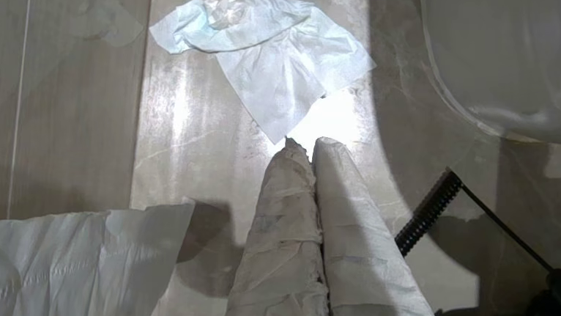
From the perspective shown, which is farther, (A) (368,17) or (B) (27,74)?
(A) (368,17)

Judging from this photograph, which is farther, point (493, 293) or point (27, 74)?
point (493, 293)

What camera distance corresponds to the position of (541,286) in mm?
586

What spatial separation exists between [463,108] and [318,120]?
18.0 cm

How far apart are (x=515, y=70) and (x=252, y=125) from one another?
11.56 inches

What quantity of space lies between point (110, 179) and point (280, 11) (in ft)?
0.935

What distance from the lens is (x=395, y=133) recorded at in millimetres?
586

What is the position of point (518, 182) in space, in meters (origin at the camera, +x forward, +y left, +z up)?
(0.585, -0.292, -0.032)

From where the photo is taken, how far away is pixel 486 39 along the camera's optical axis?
466 mm

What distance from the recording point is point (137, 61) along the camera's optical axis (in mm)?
565

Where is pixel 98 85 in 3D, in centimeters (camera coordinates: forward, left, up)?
(45.9, 17.8, 7.0)

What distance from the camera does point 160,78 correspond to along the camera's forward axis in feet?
1.933

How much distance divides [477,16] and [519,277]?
325 mm

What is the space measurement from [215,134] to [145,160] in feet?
0.310

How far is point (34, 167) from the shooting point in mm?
354

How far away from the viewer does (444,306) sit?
58.1cm

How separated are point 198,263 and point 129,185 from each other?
0.131 metres

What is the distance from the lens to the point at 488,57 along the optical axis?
0.475m

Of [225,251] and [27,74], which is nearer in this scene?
[27,74]

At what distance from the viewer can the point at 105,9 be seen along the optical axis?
1.492ft

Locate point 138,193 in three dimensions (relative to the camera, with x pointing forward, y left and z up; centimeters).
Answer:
(58.9, 17.9, -4.6)
